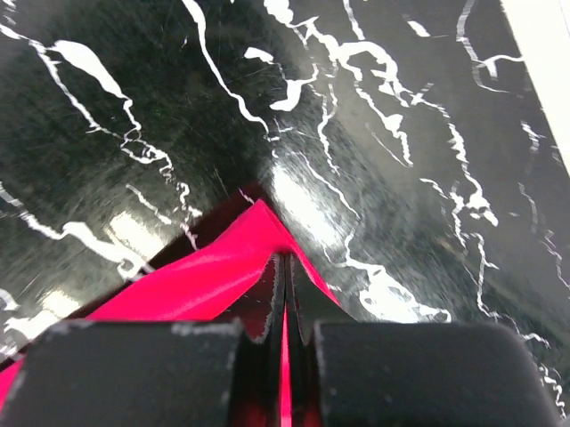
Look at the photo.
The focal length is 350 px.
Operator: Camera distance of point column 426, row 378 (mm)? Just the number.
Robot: 31
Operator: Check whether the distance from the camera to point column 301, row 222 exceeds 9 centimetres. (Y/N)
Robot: Y
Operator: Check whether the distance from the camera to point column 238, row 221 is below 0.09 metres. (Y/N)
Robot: N
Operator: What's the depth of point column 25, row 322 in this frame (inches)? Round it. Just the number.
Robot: 7
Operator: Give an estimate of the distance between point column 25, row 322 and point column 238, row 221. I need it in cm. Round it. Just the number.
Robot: 11
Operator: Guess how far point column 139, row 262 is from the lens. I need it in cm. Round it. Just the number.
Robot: 17
